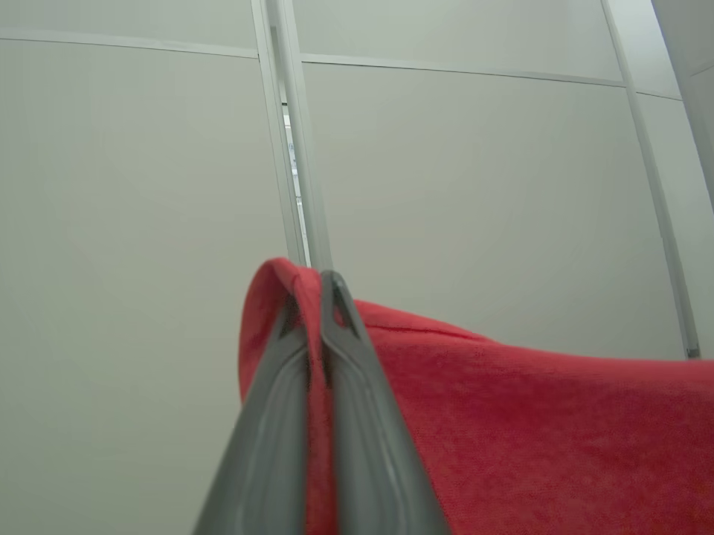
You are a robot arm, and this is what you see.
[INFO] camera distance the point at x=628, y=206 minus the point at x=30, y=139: 507 mm
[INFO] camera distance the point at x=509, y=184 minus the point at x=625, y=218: -145 mm
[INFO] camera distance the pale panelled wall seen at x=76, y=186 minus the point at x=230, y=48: -109 mm
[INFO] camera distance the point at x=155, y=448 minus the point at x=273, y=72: -116 mm
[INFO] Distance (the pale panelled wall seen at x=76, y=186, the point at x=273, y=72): 365 mm
